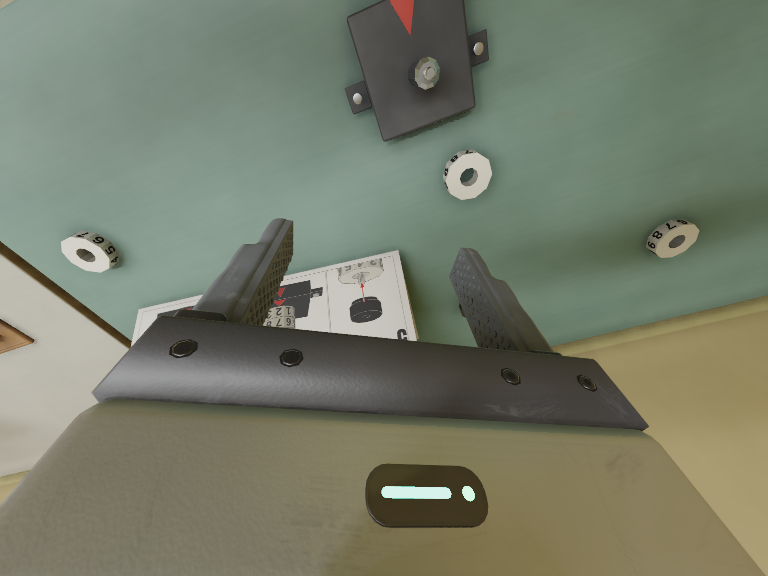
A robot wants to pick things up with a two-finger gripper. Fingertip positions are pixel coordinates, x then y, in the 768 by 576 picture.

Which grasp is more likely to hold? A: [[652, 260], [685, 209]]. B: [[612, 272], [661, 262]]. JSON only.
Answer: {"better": "A", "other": "misses"}

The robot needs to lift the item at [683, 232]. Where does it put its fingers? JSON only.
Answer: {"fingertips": [[645, 257], [694, 213]]}

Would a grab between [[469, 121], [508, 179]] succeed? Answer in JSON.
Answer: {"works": false, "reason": "slips"}

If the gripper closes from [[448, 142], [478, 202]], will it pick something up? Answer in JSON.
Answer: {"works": true}

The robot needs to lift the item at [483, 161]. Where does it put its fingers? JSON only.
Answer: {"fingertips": [[443, 198], [489, 147]]}

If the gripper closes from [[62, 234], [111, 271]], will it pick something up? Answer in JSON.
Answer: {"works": true}

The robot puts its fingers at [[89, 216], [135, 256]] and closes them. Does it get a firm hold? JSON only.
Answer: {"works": false, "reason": "misses"}

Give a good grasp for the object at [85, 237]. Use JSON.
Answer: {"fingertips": [[65, 227], [121, 270]]}

